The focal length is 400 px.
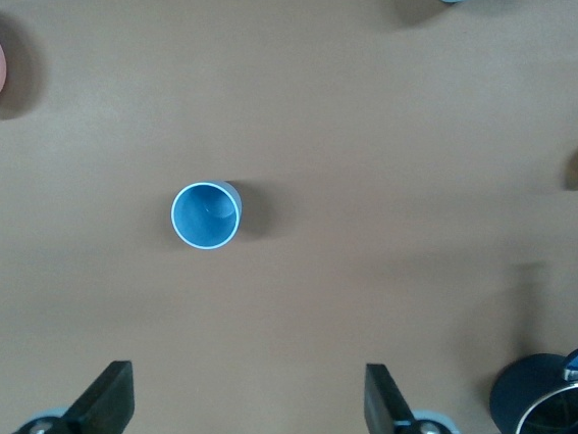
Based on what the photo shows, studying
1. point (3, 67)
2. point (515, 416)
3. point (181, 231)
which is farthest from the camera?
point (515, 416)

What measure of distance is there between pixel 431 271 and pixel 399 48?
30.7 centimetres

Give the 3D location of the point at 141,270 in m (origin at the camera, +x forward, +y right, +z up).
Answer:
(0.579, -0.220, -0.079)

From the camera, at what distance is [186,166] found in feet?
1.793

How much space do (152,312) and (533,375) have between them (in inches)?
22.25

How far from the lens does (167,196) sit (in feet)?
1.823

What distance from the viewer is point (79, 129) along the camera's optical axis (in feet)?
1.760

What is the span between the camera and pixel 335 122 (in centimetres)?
53.2

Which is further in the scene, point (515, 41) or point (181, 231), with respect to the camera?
point (515, 41)

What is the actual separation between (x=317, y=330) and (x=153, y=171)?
13.20 inches

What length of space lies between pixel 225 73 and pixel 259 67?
0.147ft

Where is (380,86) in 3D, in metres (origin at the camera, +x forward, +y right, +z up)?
(0.522, 0.119, 0.170)

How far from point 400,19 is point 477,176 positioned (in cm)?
22.9

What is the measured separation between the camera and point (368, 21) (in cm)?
50.6

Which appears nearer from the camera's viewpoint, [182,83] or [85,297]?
[182,83]

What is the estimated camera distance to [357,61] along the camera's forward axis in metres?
0.516

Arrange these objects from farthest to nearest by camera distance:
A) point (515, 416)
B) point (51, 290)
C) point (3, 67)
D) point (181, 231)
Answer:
point (51, 290)
point (515, 416)
point (3, 67)
point (181, 231)

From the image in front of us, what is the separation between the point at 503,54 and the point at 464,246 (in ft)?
0.840

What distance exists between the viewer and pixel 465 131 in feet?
1.748

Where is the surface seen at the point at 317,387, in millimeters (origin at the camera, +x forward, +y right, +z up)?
(617, 45, -270)

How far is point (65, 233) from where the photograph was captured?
1.863 ft

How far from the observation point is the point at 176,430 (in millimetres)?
637

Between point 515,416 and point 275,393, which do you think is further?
point 275,393
